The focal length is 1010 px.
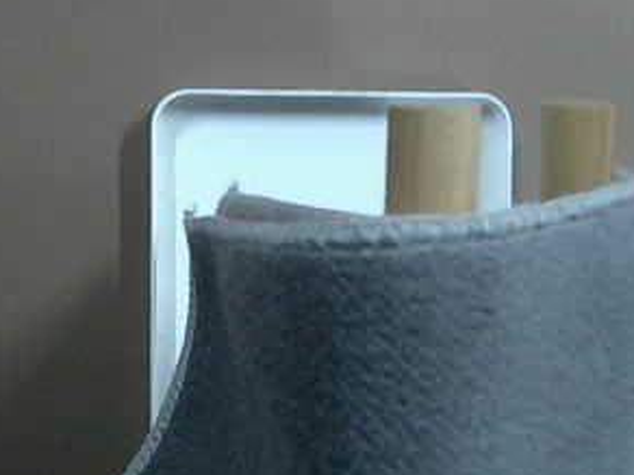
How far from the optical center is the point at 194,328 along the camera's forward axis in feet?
0.49

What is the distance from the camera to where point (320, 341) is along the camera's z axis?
0.403 feet

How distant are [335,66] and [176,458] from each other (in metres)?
0.16

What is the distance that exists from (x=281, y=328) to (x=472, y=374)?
24 millimetres

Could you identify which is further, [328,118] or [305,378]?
[328,118]

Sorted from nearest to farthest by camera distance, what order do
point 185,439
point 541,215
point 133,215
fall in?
point 541,215
point 185,439
point 133,215

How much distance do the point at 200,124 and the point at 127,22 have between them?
0.114 ft

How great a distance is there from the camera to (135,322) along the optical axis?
28.8 centimetres

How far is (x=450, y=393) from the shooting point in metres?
0.12

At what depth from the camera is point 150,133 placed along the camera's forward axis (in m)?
0.28

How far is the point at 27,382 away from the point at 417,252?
19.4cm

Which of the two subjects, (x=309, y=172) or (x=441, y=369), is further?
(x=309, y=172)

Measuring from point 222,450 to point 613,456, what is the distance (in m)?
0.05

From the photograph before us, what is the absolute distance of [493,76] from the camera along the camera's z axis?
304mm

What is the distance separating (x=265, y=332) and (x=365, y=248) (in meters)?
0.02

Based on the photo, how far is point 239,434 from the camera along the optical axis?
0.14 meters

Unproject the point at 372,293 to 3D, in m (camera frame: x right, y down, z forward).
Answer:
(0.006, 0.007, 0.118)

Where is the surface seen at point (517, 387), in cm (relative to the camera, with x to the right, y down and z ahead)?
(2.4, 1.8, 12.4)

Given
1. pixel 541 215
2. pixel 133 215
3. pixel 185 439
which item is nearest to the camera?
pixel 541 215

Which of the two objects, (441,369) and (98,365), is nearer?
(441,369)

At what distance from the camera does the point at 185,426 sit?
0.514 ft

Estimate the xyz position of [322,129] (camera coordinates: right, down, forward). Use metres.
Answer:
(0.002, -0.032, 0.293)

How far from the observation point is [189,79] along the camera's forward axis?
0.928 ft
